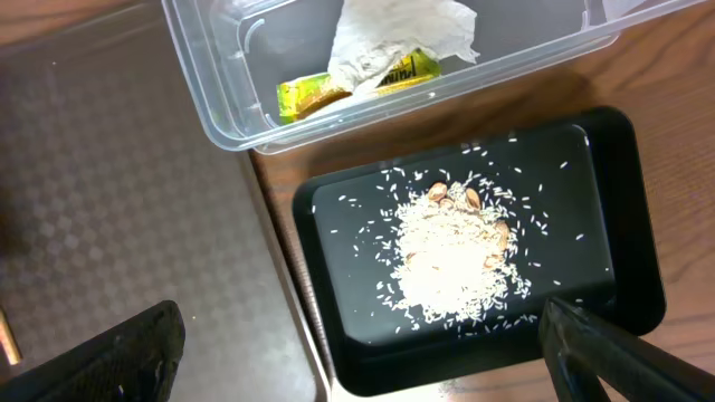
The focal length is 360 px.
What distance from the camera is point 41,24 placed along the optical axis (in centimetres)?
31.4

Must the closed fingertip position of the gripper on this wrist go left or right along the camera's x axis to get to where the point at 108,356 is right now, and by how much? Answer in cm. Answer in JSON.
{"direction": "left", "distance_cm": 4.9}

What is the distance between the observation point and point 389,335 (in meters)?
0.334

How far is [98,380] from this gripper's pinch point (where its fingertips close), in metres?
0.056

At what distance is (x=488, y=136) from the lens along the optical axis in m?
0.313

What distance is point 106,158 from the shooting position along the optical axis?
323 millimetres

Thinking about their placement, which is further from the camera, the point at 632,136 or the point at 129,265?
the point at 129,265

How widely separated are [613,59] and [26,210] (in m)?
0.542

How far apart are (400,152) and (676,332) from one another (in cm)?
30.4

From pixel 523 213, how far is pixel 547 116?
0.088 m

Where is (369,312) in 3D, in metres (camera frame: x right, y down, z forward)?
(0.014, 0.103, 0.332)

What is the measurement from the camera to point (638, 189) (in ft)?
0.943

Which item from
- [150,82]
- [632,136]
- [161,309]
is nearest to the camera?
[161,309]

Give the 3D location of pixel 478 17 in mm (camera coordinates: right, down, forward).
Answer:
(105, -154, 304)

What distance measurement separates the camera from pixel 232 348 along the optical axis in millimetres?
337

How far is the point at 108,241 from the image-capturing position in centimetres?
33.0

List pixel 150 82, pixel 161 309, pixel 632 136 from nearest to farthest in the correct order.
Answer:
pixel 161 309 → pixel 632 136 → pixel 150 82

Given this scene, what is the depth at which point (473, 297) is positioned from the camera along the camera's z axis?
32.7 centimetres

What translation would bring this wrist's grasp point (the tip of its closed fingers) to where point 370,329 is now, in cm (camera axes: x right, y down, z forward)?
(1.5, 8.5, 23.9)

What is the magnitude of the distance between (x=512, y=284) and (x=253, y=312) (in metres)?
0.238

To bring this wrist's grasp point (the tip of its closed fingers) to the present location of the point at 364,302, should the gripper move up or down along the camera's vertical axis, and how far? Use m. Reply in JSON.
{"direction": "down", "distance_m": 0.059}

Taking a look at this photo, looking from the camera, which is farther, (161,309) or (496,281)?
(496,281)

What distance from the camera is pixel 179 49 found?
8.42 inches

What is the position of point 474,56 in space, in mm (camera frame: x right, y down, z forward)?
(98, -117, 296)

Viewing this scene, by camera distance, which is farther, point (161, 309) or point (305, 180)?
point (305, 180)

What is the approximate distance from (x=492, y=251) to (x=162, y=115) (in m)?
0.317

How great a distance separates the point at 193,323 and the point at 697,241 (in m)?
0.465
